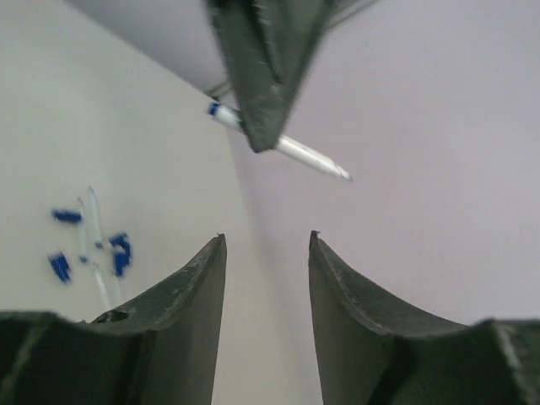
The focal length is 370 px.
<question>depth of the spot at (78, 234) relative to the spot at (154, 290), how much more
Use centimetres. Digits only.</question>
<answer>36.5</answer>
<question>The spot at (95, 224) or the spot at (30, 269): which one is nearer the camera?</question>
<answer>spot at (30, 269)</answer>
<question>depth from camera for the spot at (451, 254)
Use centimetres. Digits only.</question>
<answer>68.7</answer>
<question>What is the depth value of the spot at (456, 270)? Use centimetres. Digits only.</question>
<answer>68.0</answer>
